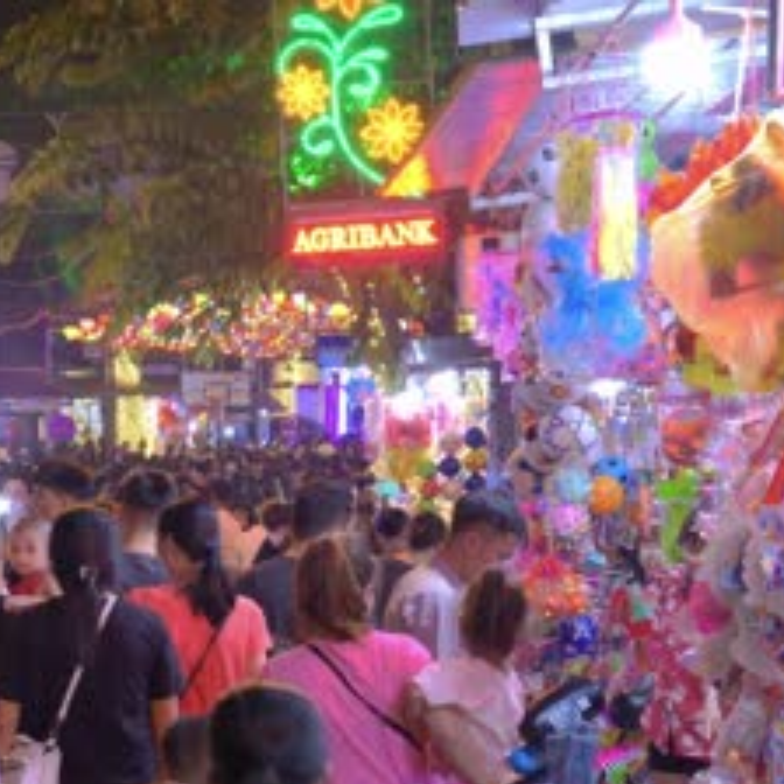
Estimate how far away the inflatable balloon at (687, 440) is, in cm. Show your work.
Edges: (687, 406), (687, 466)
Physical size ≈ 24.3 cm
Apparent size = 466 - 406 = 60 px
Focal length ≈ 2110 px
Distance = focal length * physical size / apparent size = 2110 * 24.3 / 60 = 854.5 cm
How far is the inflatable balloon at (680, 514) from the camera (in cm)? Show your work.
Edges: (689, 467), (668, 560)
Physical size ≈ 38.7 cm
Apparent size = sqrt((689 - 668)^2 + (560 - 467)^2) = 95 px
Distance = focal length * physical size / apparent size = 2110 * 38.7 / 95 = 859.5 cm
